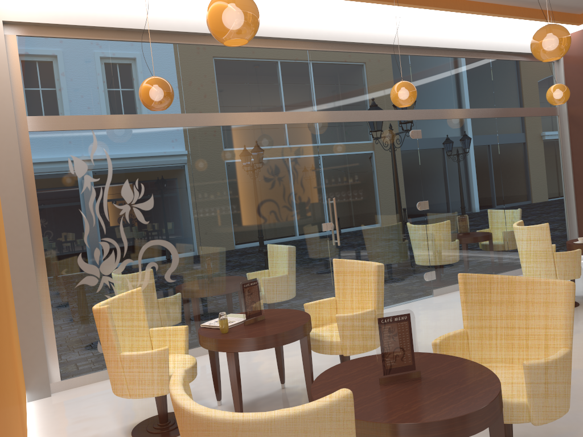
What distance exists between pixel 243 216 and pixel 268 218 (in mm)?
313

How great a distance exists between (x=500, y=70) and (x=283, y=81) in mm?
3883

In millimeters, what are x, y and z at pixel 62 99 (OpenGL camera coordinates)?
(-2223, 1154, -4910)

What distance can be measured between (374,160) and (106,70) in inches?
136

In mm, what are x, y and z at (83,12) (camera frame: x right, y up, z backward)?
(-2027, 2015, -4930)

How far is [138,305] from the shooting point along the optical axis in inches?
160

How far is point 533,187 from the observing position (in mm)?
8197

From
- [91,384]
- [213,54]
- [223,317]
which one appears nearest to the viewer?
[223,317]

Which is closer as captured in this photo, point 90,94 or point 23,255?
point 23,255

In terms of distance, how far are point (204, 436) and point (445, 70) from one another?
22.6 ft

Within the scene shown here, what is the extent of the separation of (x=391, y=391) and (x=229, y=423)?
1050mm

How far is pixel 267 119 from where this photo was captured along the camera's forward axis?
19.5 feet

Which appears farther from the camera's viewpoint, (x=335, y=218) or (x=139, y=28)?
(x=335, y=218)

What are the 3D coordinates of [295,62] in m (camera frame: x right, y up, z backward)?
(0.05, 1.89, -6.14)

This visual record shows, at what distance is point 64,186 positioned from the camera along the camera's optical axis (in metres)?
4.90

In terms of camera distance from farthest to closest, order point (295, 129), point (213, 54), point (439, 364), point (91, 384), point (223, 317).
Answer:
point (295, 129) → point (213, 54) → point (91, 384) → point (223, 317) → point (439, 364)

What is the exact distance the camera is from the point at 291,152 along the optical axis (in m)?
6.09

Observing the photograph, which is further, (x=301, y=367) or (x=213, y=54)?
(x=213, y=54)

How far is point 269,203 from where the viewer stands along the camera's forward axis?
5945mm

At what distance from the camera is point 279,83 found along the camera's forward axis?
6034mm

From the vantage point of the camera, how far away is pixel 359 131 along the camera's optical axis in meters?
6.57

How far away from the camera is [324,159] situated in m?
6.32

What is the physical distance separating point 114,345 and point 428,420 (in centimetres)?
227
